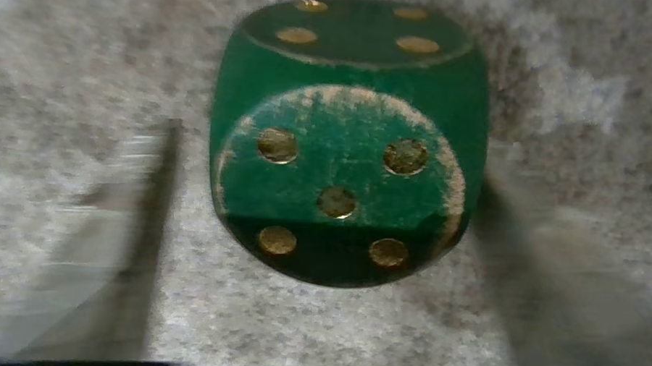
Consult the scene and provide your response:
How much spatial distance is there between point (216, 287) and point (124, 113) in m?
0.080

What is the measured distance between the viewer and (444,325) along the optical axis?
18.8 centimetres

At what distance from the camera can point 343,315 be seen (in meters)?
0.189

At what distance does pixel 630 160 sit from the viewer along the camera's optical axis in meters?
0.148

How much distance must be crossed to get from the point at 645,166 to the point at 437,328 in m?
0.091

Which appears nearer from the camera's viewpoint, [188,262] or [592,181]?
[592,181]

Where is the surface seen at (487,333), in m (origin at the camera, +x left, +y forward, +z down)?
(-0.062, 0.188, 0.058)

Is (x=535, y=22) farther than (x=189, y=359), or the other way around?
(x=189, y=359)

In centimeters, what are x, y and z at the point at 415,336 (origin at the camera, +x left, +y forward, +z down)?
(-3.5, 19.2, 6.2)

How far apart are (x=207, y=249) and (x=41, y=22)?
9.8 centimetres

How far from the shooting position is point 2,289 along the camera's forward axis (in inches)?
7.84

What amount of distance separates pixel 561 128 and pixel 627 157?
0.073ft

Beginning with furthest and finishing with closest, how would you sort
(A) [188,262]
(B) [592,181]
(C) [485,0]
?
(A) [188,262], (B) [592,181], (C) [485,0]

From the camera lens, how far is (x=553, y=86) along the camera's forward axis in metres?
0.138

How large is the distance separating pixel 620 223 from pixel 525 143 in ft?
0.144

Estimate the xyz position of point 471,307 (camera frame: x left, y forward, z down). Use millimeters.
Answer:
(-54, 182, 47)

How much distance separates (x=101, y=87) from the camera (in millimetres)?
146

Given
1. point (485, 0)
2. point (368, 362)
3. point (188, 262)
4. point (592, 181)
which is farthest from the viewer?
point (368, 362)

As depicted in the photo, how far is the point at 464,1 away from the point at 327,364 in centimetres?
15.5

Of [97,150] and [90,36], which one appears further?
[97,150]

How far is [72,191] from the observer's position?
0.168 metres

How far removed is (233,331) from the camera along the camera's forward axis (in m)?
0.200

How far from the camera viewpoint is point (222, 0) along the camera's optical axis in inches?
5.12
